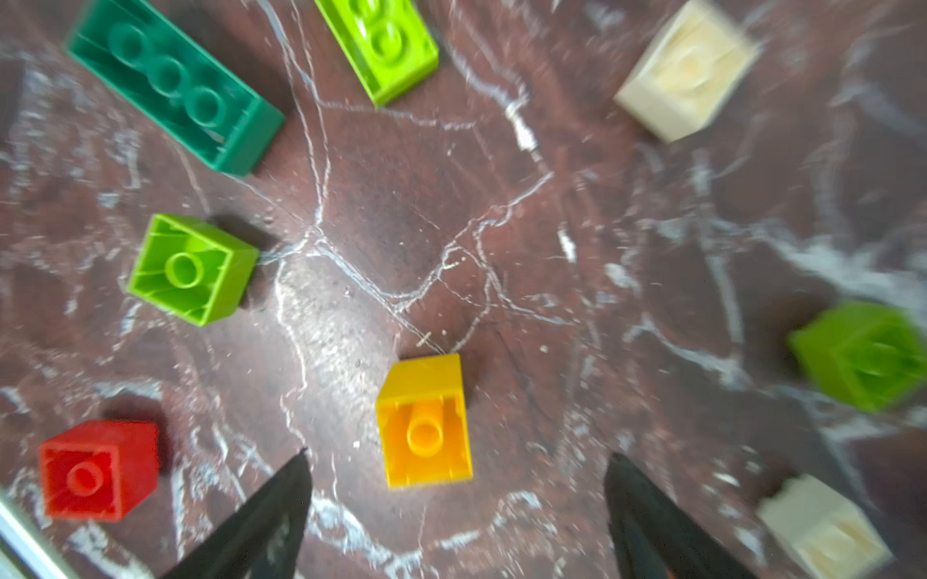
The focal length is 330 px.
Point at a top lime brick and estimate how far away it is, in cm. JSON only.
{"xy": [378, 29], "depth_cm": 13.0}
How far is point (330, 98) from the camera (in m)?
0.144
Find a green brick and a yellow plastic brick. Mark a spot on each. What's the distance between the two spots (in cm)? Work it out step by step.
Green brick: pixel (194, 266), depth: about 13.4 cm
Yellow plastic brick: pixel (420, 401), depth: about 12.2 cm
Gap in the image plane: about 10.6 cm
Depth gap = 13.4 - 12.2 = 1.2 cm
Total distance = sqrt(gap in the image plane^2 + depth gap^2) = sqrt(10.6^2 + 1.2^2) = 10.7 cm
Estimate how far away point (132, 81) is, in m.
0.123
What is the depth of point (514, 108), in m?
0.146
